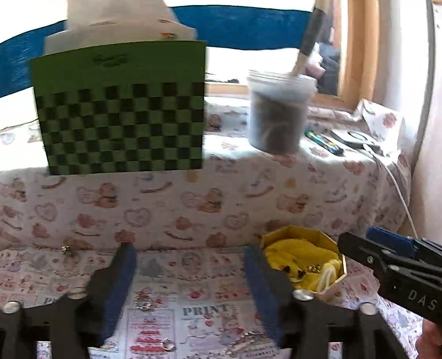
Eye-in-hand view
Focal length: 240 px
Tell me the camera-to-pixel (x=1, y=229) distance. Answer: Approximately 0.251 m
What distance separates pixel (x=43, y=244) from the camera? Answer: Approximately 0.280 m
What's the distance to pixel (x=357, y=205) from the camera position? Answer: Approximately 0.368 m
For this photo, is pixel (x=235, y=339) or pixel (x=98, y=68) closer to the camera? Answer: Pixel (x=98, y=68)
